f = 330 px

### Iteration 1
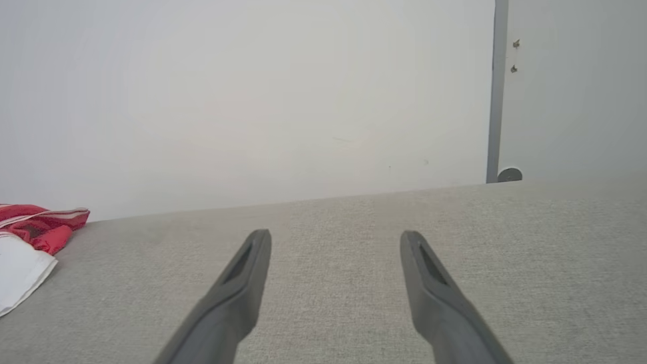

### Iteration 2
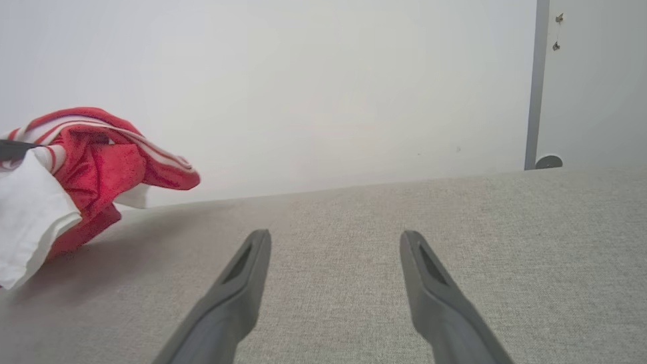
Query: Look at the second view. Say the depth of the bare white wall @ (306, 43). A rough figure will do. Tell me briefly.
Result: Estimated at 496 millimetres.

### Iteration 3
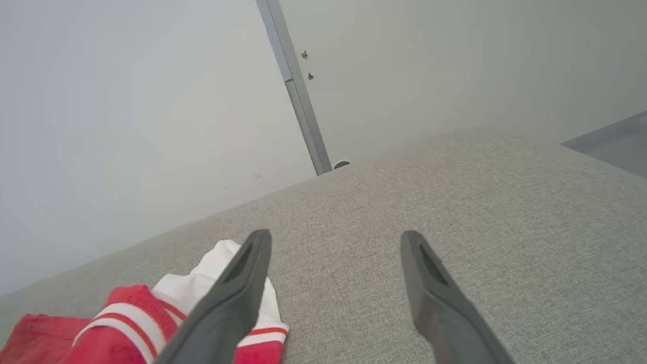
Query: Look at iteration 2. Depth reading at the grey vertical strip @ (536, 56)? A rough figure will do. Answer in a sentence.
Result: The grey vertical strip @ (536, 56) sits about 458 millimetres away.

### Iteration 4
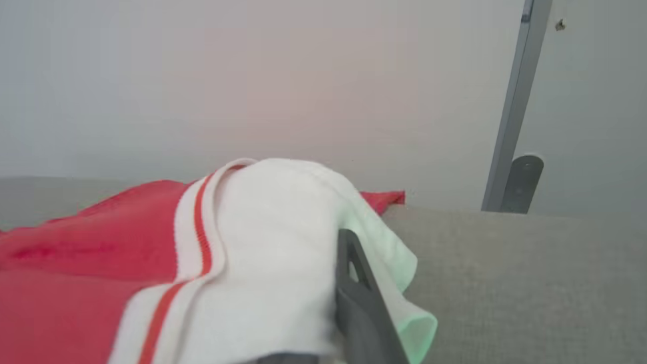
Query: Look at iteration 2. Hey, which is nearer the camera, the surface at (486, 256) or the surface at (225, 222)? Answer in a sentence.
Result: The surface at (486, 256) is closest.

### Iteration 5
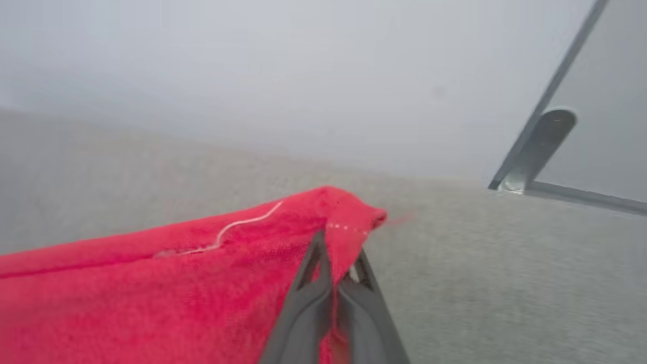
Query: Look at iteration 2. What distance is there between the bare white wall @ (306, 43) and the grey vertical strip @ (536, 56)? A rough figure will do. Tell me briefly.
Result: 333 millimetres
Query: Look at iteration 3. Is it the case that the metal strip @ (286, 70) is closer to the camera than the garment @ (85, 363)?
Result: No
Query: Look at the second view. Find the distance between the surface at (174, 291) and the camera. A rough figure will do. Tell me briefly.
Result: Estimated at 279 millimetres.
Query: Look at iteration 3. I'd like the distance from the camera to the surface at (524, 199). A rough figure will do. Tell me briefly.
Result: Close to 274 millimetres.
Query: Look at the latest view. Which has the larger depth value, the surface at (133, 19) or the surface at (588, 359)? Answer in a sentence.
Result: The surface at (133, 19) is deeper.
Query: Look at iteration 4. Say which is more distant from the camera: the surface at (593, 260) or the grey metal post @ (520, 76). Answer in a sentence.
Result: I'd go with the grey metal post @ (520, 76).
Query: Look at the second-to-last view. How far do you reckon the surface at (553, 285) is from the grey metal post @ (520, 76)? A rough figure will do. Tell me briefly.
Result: Somewhere around 267 millimetres.
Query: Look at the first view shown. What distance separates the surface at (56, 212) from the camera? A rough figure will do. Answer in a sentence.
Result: The surface at (56, 212) sits about 477 millimetres away.
